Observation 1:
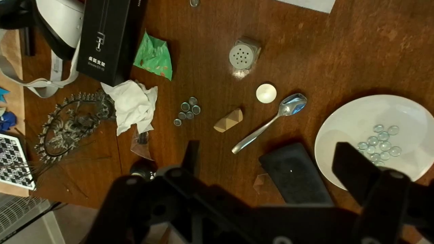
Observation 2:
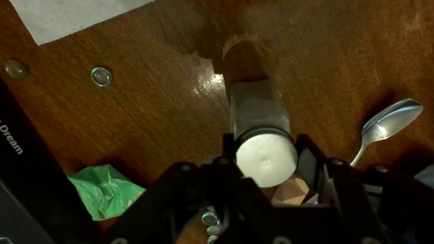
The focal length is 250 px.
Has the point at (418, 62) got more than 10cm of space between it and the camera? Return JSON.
{"value": true}
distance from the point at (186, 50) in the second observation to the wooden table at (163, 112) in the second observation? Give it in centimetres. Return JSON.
{"value_cm": 6.9}
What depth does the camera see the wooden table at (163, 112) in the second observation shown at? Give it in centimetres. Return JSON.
{"value_cm": 26.1}
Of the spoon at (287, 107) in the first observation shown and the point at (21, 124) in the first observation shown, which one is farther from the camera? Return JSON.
{"value": "point at (21, 124) in the first observation shown"}
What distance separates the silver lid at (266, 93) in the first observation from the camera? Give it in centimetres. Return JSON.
{"value_cm": 51.1}
